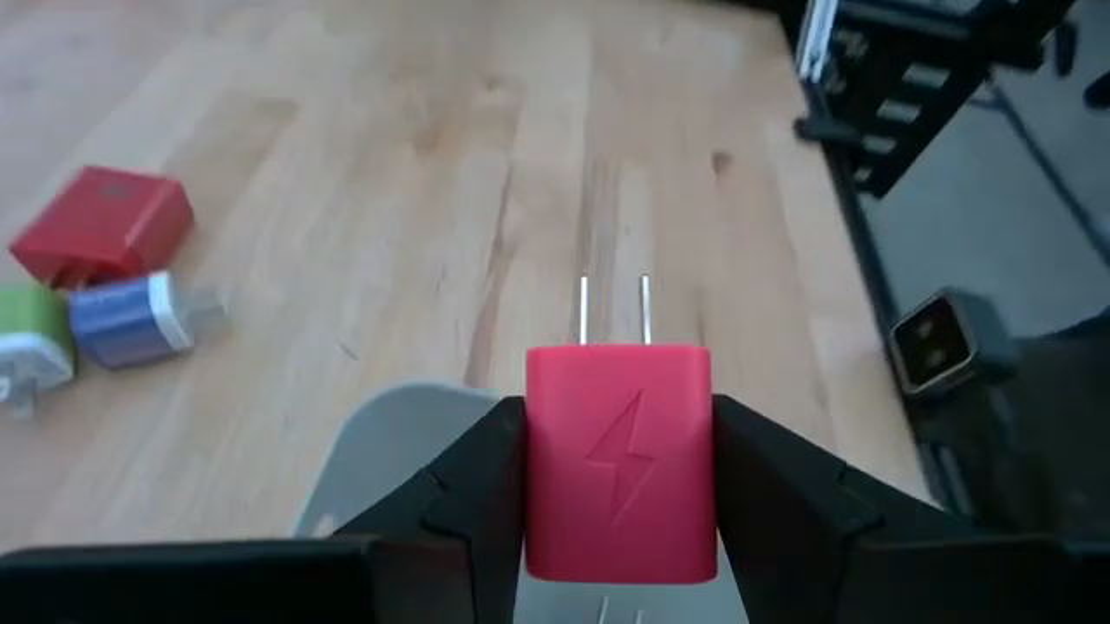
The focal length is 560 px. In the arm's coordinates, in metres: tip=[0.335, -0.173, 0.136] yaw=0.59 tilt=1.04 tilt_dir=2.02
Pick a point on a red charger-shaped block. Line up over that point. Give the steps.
Red charger-shaped block: at (618, 404)
Spot straight below the gripper: (611, 416)
Error right in the image: about -0.003 m
Error up in the image: about -0.006 m, ignoring height (the point only appears above the landing spot because of the viewpoint)
Image right, in the arm's axes = (cos(yaw), sin(yaw)) = (cos(0.59), sin(0.59)) = (0.831, 0.556)
Image up, in the arm's axes = (-sin(yaw), cos(yaw)) = (-0.556, 0.831)
Move = error right * image right + error up * image up = -0.003 * (0.831, 0.556) + (-0.006) * (-0.556, 0.831) = (0.001, -0.007) m
New position = tip + move = (0.335, -0.173) + (0.001, -0.007) = (0.336, -0.180) m
Length of the move = sqrt(0.001^2 + (-0.007)^2) = 0.007 m
Already lined up (within 0.02 m)? 0.007 < 0.02, so yes
